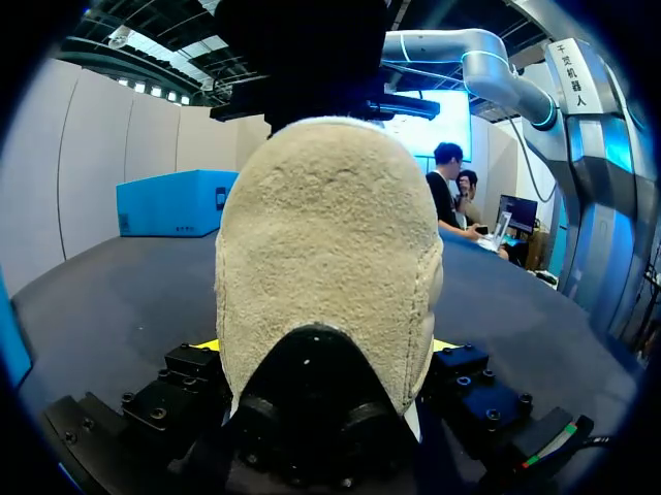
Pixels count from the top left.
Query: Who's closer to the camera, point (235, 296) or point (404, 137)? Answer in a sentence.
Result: Between point (404, 137) and point (235, 296), the nearer to the camera turns out to be point (235, 296).
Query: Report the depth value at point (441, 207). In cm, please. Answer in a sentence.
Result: Looking through the camera, point (441, 207) is about 124 centimeters away.
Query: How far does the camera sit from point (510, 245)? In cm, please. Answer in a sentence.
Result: From the lens, point (510, 245) is about 163 centimeters away.
